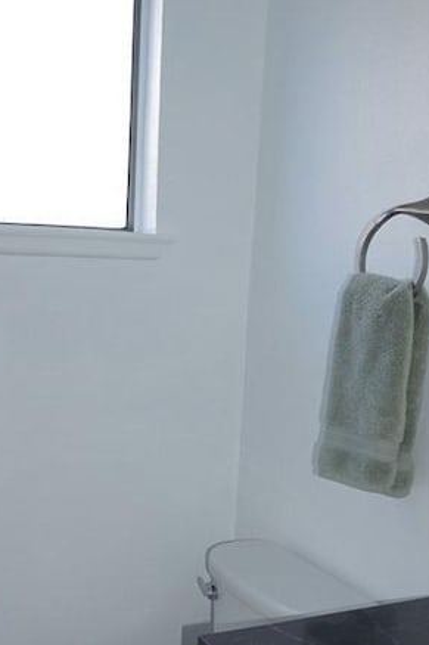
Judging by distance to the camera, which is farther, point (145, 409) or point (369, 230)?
point (145, 409)

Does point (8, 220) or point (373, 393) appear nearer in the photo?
point (373, 393)

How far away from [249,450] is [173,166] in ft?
2.22

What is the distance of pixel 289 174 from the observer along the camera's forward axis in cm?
222

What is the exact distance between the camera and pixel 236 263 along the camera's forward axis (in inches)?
92.5

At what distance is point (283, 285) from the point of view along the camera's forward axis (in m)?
2.24

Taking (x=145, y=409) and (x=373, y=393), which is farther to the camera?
(x=145, y=409)

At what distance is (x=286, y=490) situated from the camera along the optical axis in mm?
2206

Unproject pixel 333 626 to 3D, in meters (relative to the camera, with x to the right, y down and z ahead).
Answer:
(0.18, 0.46, 1.48)

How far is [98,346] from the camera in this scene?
2.19m

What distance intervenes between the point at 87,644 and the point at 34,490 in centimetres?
40

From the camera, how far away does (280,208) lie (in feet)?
7.38

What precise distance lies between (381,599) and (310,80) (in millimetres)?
1072

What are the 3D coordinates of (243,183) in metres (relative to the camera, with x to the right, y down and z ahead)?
(0.07, -0.31, 2.34)

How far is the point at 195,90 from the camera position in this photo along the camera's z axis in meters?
2.25

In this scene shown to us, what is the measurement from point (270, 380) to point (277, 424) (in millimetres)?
104

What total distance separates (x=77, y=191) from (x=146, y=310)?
0.31m

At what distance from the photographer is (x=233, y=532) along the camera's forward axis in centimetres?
240

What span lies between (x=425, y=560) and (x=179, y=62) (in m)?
1.18

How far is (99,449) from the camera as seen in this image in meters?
2.22

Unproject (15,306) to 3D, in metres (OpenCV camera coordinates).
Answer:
(-0.42, -0.03, 2.09)
